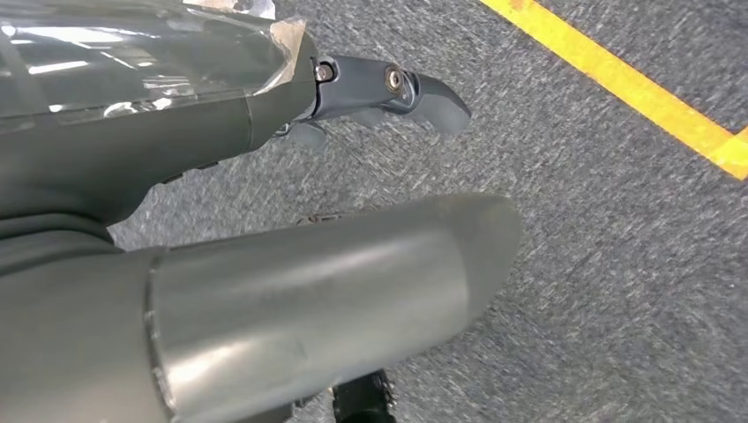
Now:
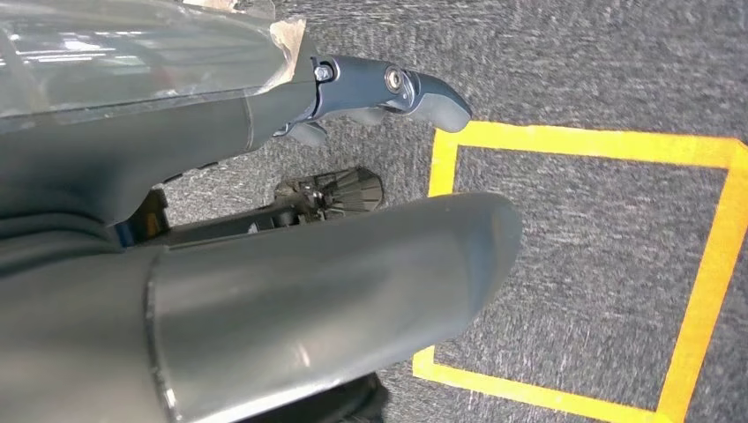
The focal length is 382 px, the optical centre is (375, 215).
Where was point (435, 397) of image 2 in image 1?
out of view
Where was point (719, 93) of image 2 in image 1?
out of view
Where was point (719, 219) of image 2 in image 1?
out of view
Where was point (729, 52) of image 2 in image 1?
out of view
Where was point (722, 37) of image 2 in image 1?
out of view
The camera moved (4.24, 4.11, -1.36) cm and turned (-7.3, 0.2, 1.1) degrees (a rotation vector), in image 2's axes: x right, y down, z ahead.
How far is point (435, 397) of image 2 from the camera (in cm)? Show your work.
In image 1: out of view, so can't triangulate
Depth by eye ~ 75.7 cm
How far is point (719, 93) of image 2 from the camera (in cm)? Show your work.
In image 1: out of view, so can't triangulate
Depth by eye ~ 56.2 cm
